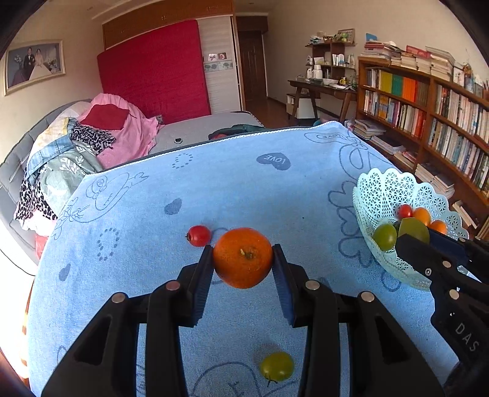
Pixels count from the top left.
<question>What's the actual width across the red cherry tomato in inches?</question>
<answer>1.3 inches</answer>
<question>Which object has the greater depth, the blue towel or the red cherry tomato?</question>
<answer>the blue towel</answer>
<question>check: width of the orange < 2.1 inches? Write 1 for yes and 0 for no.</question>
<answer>1</answer>
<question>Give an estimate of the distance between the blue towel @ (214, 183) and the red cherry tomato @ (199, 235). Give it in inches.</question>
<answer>5.2 inches</answer>
